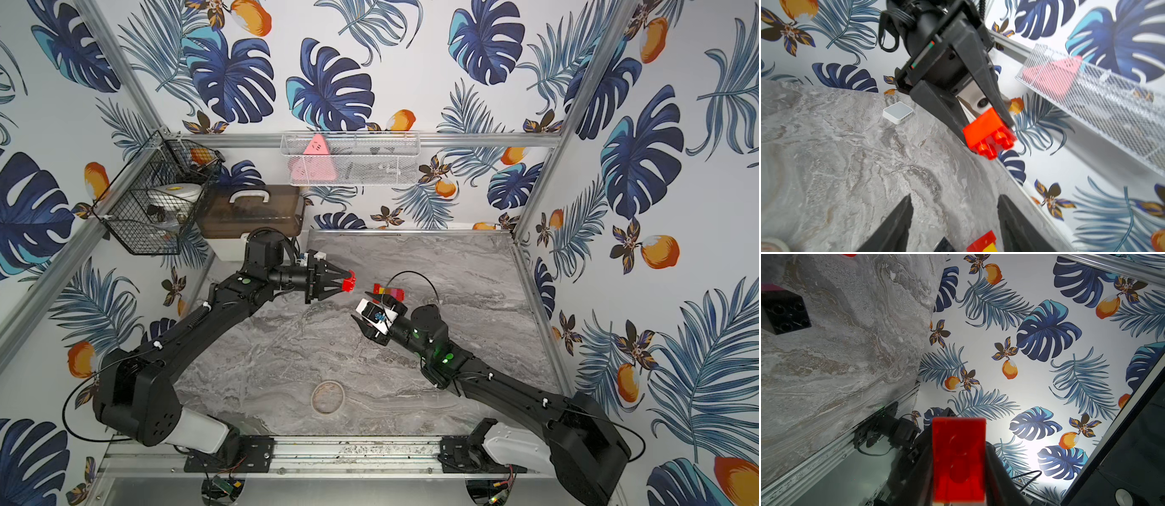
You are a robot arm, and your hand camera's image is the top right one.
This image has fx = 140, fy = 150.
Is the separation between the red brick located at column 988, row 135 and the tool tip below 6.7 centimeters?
yes
